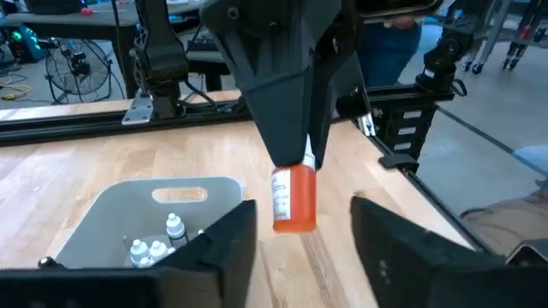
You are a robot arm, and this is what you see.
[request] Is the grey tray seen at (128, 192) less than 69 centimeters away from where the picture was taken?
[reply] Yes.
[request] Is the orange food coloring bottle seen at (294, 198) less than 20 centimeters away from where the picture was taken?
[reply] Yes.
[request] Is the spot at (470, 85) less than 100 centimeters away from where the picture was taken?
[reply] No.
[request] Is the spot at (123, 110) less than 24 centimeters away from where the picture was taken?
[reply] No.
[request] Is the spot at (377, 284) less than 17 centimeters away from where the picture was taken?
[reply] Yes.
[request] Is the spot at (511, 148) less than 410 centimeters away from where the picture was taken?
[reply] Yes.
